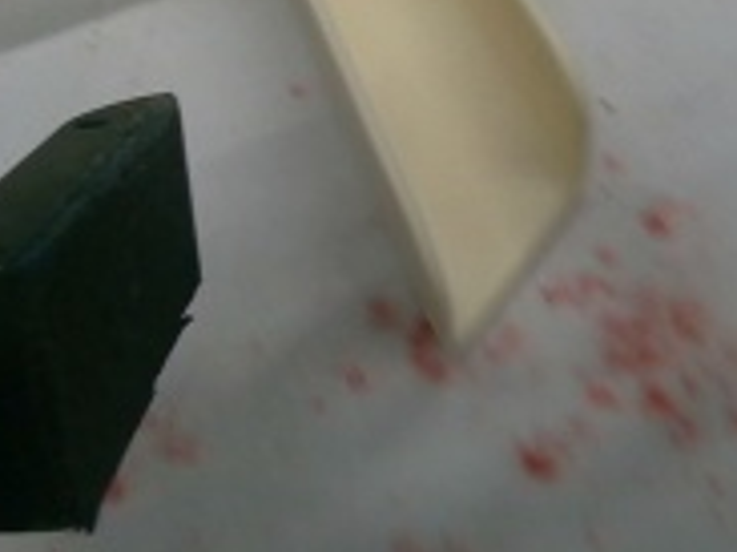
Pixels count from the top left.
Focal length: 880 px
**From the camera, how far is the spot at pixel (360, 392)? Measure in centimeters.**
Relative to the camera, the spot at pixel (360, 392) sits at a depth of 11.4 cm.

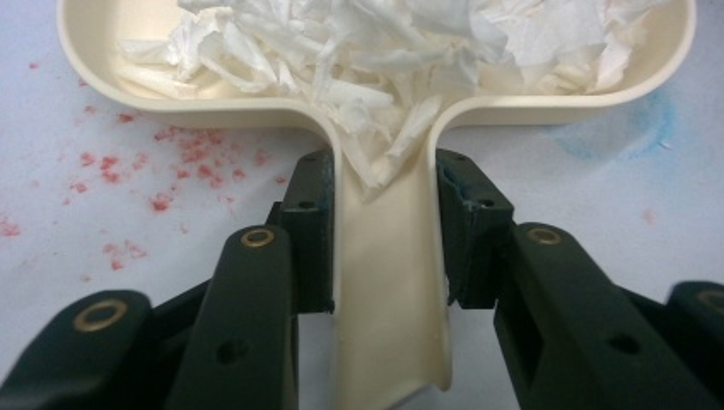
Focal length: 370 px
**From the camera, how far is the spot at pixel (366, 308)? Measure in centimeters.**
Relative to the camera, the spot at pixel (366, 308) sits at a depth of 9.7 cm.

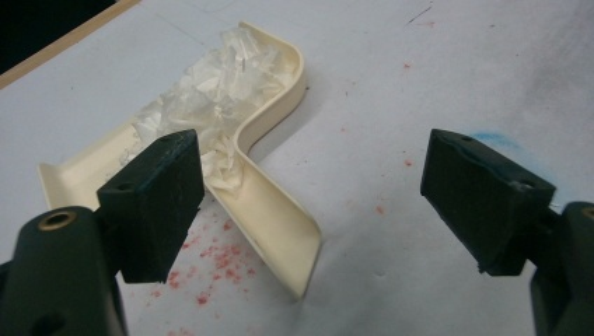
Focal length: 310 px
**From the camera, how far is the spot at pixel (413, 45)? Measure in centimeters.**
Relative to the camera, the spot at pixel (413, 45) sits at a depth of 19.8 cm.

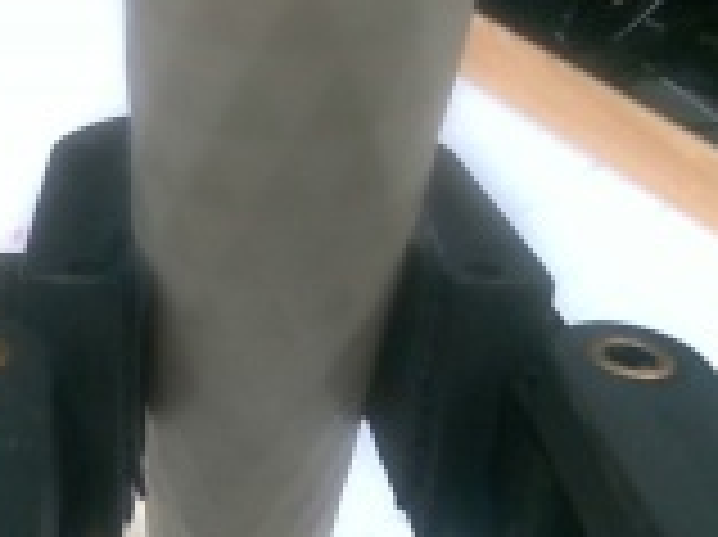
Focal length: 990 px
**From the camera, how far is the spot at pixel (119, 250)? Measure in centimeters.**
Relative to the camera, the spot at pixel (119, 250) sits at a depth of 7.9 cm.

